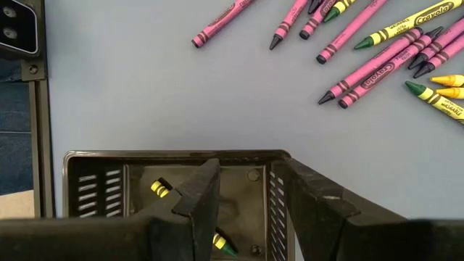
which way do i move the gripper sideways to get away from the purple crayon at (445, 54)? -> Left
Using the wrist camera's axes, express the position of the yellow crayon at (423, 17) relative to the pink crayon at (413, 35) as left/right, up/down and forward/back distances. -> Right by 0.3 inches, up by 0.5 inches and back by 0.0 inches
